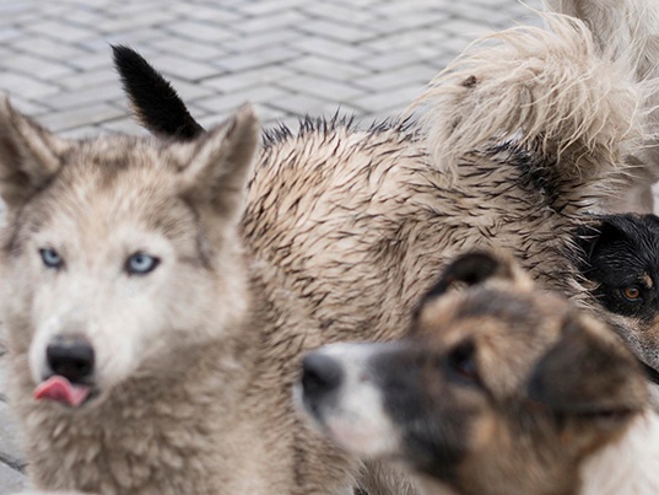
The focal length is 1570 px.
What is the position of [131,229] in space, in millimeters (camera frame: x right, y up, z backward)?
(-397, 37, -3163)

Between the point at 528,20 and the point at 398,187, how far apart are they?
16.1ft

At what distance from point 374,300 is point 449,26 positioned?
5309mm

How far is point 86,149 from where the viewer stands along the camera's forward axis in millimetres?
3368

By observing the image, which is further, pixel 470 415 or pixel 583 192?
pixel 583 192

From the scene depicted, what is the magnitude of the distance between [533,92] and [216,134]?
1.04 metres

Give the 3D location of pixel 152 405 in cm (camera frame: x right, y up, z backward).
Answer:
(-37, -33, -336)

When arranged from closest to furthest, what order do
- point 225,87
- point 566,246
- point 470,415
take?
point 470,415 → point 566,246 → point 225,87

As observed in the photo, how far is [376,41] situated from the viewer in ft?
28.5

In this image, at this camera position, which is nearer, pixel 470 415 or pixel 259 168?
pixel 470 415

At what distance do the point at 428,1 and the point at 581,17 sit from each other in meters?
4.63

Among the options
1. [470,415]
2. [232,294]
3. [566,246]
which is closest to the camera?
[470,415]

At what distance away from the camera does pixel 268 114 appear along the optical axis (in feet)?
24.7

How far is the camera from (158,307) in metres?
3.19

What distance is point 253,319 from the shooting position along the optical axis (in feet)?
11.7

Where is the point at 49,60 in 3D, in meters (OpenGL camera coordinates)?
(-1.50, 1.00, -8.43)

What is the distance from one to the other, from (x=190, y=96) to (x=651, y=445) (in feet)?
16.9

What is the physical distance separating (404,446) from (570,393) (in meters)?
0.31

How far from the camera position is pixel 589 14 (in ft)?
15.7

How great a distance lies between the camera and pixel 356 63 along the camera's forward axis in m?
8.33

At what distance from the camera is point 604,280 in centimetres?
443

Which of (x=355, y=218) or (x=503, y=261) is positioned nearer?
(x=503, y=261)

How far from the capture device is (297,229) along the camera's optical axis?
12.7ft
